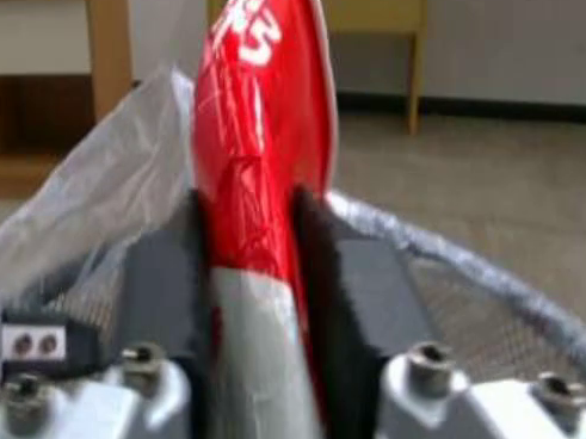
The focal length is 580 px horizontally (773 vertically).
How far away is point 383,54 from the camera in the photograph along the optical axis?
7.084ft

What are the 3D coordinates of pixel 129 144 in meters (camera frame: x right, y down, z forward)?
(-0.067, -0.023, 0.231)

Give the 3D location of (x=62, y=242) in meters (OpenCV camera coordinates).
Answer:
(-0.092, 0.007, 0.222)

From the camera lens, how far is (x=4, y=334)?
199mm

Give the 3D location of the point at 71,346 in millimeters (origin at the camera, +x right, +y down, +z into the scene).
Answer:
(-87, 37, 216)

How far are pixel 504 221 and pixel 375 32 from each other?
0.665m

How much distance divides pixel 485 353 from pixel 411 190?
1.445 metres

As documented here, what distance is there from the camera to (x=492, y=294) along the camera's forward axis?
215mm

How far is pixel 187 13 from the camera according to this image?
2.230 meters

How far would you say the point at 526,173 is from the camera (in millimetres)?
1751

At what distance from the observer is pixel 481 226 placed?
1.486m

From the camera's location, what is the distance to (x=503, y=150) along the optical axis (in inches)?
74.94

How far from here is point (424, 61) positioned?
84.83 inches

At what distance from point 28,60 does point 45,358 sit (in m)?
1.360

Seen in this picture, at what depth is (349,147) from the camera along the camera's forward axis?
1.906 m

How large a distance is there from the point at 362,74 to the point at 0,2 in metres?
1.276

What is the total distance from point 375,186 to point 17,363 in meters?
1.482

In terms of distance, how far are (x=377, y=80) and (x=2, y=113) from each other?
129.4 cm
